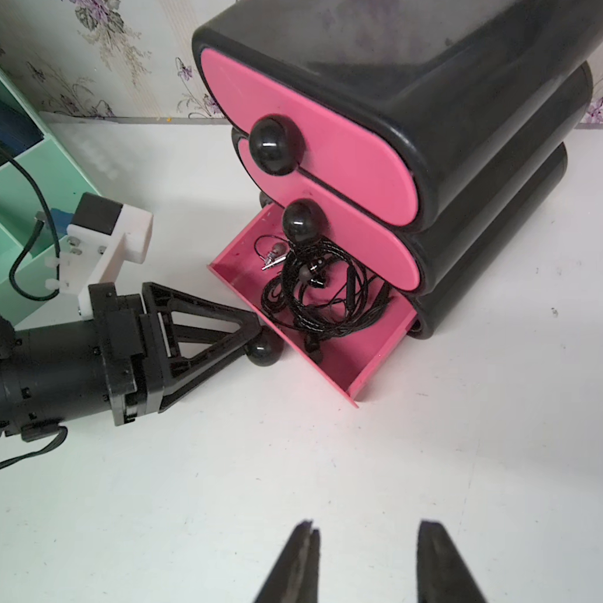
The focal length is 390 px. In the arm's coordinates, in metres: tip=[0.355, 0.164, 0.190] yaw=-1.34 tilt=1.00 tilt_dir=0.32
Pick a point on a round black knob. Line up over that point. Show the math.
Round black knob: pixel (273, 140)
Going straight down, the gripper lands at: (399, 560)
Offset right in the image ≈ -0.052 m
Offset up in the image ≈ 0.179 m
Image right, in the arm's axes = (cos(yaw), sin(yaw)) = (cos(-1.34), sin(-1.34)) = (0.229, -0.973)
Image up, in the arm's axes = (-sin(yaw), cos(yaw)) = (0.973, 0.229)
Move = offset right × image right + offset up × image up = -0.052 × (0.229, -0.973) + 0.179 × (0.973, 0.229) = (0.162, 0.092) m
Goal = tip + move = (0.355, 0.164) + (0.162, 0.092) = (0.517, 0.256) m
Length of the move = √(0.162² + 0.092²) = 0.186 m
Lined up already (within 0.02 m)? 0.186 ≥ 0.02, so no
